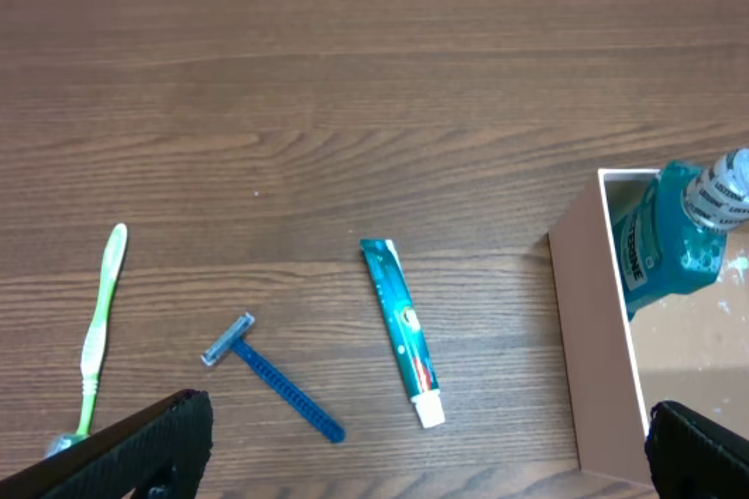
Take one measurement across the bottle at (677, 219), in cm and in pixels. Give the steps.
Physical span: about 5.6 cm
Edge pixels: (646, 192), (722, 257)
Apparent span = sqrt((722 - 646)^2 + (257 - 192)^2) = 100 px
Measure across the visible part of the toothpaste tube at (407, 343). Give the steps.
Physical span: about 14.5 cm
Edge pixels: (376, 238), (433, 427)
Apparent span = sqrt((433 - 376)^2 + (427 - 238)^2) = 197 px
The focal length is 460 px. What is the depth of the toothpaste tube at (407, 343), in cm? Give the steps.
Depth = focal length * physical span / apparent span = 460 * 14.5 / 197 = 33.9 cm
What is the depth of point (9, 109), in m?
0.393
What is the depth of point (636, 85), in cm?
45.0
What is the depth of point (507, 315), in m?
0.360
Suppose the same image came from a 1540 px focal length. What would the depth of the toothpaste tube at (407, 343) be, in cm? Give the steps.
Depth = focal length * physical span / apparent span = 1540 * 14.5 / 197 = 113.4 cm
